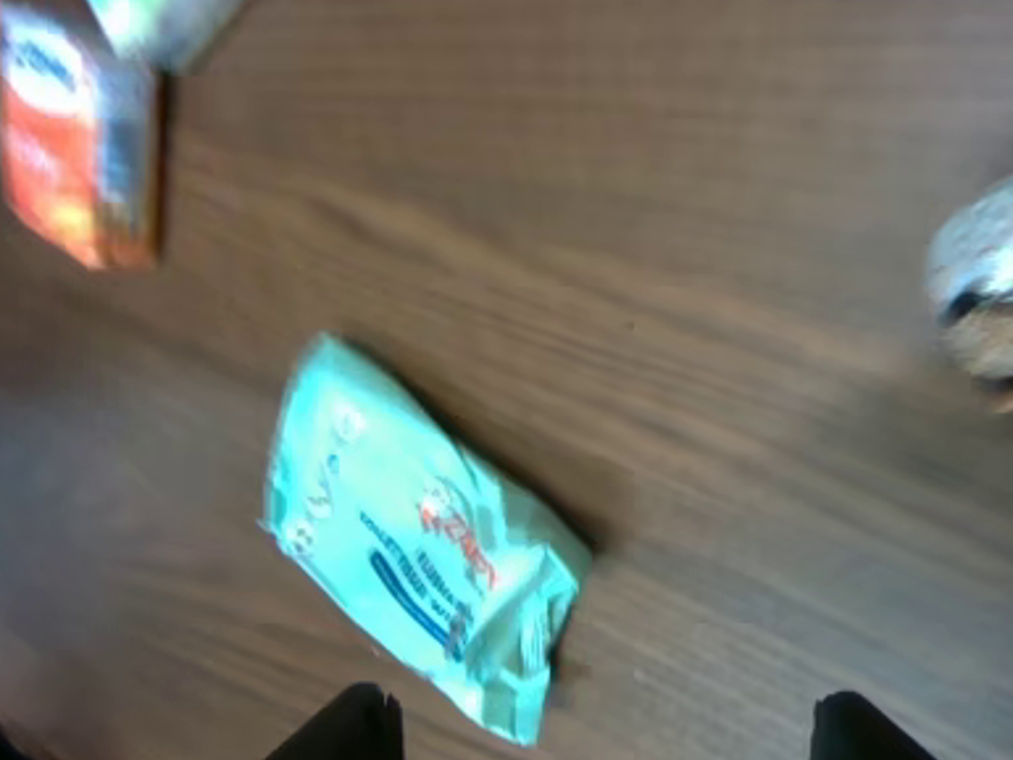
The distance from the green tissue pack located at (443, 556) to the orange packet located at (74, 95) is 19.5 centimetres.
Along its longest axis, the green tissue pack located at (443, 556) measures 11.5 centimetres.
